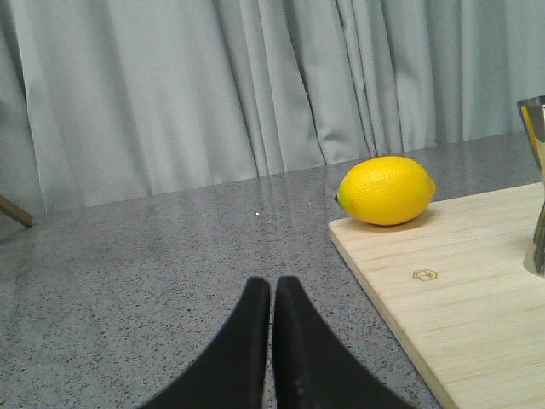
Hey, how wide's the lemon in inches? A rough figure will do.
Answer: 4 in
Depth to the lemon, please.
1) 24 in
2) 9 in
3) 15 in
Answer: 3
